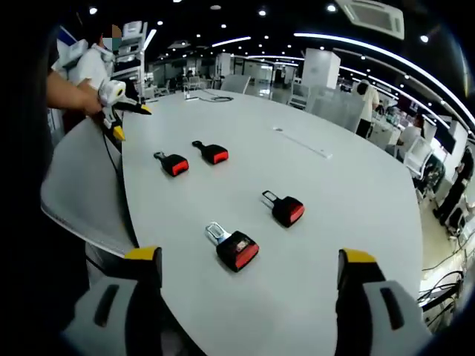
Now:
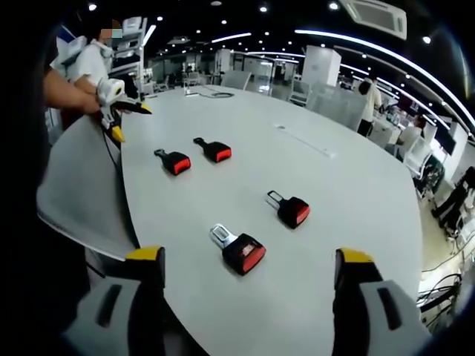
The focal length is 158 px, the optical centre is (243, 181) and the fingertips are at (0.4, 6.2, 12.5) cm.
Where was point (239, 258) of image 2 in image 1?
[232, 254]
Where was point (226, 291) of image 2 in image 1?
[220, 287]
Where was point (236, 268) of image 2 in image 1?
[230, 265]
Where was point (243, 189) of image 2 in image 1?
[238, 190]
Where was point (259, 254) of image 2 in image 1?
[252, 250]
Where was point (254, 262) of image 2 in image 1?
[247, 258]
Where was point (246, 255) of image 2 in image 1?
[239, 251]
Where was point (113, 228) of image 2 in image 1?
[114, 226]
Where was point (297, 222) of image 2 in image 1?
[291, 221]
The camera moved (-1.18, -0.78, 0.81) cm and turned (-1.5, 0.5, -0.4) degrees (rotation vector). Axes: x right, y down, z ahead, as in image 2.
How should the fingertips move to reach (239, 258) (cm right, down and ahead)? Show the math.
Match in image 1: (232, 254)
Lens distortion: small
Without the rotation = (232, 254) rotated by (1.5, -0.5, 0.4) degrees = (230, 249)
Shift in x = 230 − 239 = -9 px, too small to triangulate
Depth by eye ≈ 18.8 cm
Right of the camera ≈ -0.5 cm
Down from the camera ≈ 10.0 cm
From the fingertips = (right, down, depth) − fingertips = (-0.5, 10.0, 18.8) − (0.4, 6.2, 12.5) = (-0.9, 3.8, 6.3) cm
Between the fingers? no
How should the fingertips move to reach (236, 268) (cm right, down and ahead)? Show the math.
Match in image 1: (230, 265)
Lens distortion: too large to triangulate
Depth by eye ≈ 19.2 cm
Right of the camera ≈ -0.9 cm
Down from the camera ≈ 12.0 cm
From the fingertips = (right, down, depth) − fingertips = (-0.9, 12.0, 19.2) − (0.4, 6.2, 12.5) = (-1.3, 5.8, 6.7) cm
Between the fingers? no
